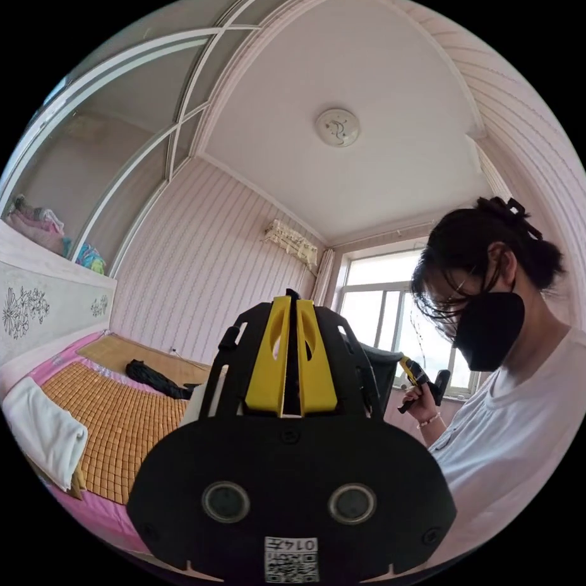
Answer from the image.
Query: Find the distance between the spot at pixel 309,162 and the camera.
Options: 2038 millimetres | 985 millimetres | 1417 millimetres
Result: 2038 millimetres
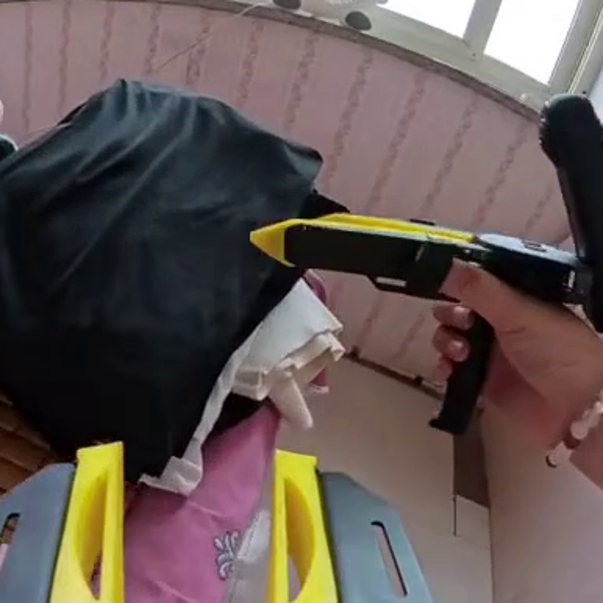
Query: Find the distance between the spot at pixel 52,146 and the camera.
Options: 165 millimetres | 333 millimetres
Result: 333 millimetres
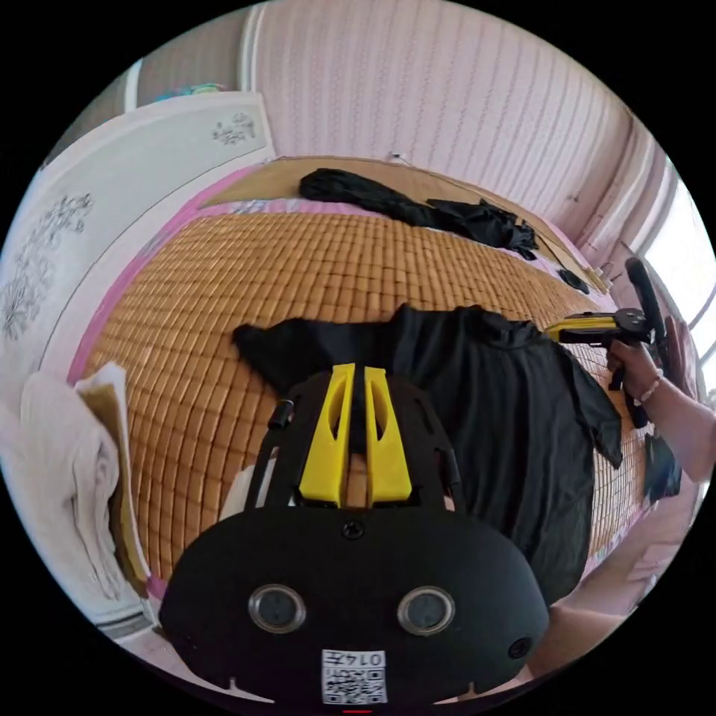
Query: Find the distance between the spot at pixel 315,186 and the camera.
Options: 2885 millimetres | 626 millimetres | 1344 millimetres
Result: 626 millimetres
